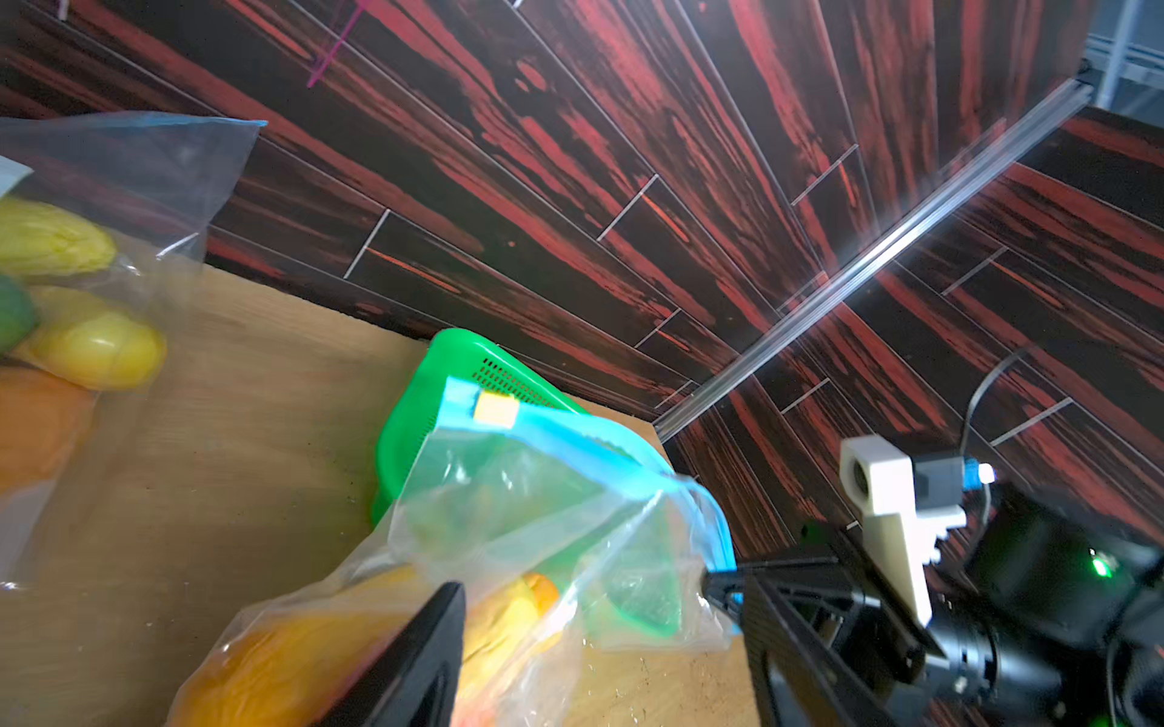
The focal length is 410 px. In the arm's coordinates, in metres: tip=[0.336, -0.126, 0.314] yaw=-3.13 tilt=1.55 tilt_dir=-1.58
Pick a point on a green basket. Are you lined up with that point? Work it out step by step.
Green basket: pixel (467, 357)
Going straight down, the gripper lands: below the picture
Error right in the picture ≈ -0.026 m
Error up in the picture ≈ 0.378 m
Picture right, in the arm's axes = (cos(yaw), sin(yaw)) = (cos(-3.13), sin(-3.13)) = (-1.000, -0.012)
Picture up, in the arm's axes = (-sin(yaw), cos(yaw)) = (0.012, -1.000)
Move = error right · picture right + error up · picture up = -0.026 · (-1.000, -0.012) + 0.378 · (0.012, -1.000) = (0.031, -0.378) m
Goal = tip + move = (0.336, -0.126) + (0.031, -0.378) = (0.367, -0.504) m
Distance to move = √(0.031² + (-0.378)²) = 0.379 m
Lined up (within 0.02 m)? 0.379 ≥ 0.02, so no
